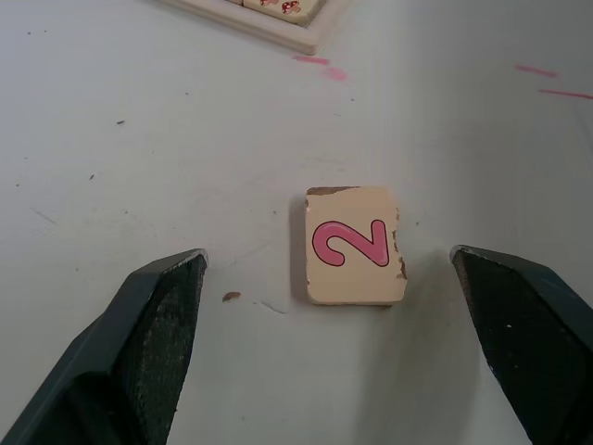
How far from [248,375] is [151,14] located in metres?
0.143

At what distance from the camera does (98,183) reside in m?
0.112

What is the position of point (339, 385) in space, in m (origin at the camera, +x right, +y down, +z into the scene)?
(0.010, 0.040, 0.090)

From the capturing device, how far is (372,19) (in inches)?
5.94

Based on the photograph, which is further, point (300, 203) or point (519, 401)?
point (300, 203)

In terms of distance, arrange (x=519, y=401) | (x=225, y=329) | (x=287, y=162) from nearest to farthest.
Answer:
(x=519, y=401) < (x=225, y=329) < (x=287, y=162)

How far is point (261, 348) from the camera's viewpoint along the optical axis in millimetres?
93

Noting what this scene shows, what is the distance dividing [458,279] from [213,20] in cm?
13.2

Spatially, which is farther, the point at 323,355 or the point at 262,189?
the point at 262,189

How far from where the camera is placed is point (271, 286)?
0.329 ft

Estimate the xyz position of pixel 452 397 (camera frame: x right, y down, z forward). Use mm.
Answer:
(39, 43, 90)

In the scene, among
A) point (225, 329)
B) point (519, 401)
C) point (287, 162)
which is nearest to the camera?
point (519, 401)

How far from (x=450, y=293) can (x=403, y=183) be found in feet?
0.121

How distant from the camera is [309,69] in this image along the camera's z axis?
0.137 metres

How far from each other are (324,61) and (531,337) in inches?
4.50

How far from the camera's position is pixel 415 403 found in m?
0.089

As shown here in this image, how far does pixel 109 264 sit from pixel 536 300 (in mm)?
103

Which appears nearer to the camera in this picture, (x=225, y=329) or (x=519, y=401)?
(x=519, y=401)

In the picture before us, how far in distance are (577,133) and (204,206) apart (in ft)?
0.436

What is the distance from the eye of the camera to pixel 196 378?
0.089 meters

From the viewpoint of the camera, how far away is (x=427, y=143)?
124mm

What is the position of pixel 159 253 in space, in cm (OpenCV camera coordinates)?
(-3.9, 0.9, 10.3)

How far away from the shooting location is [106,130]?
0.396 ft
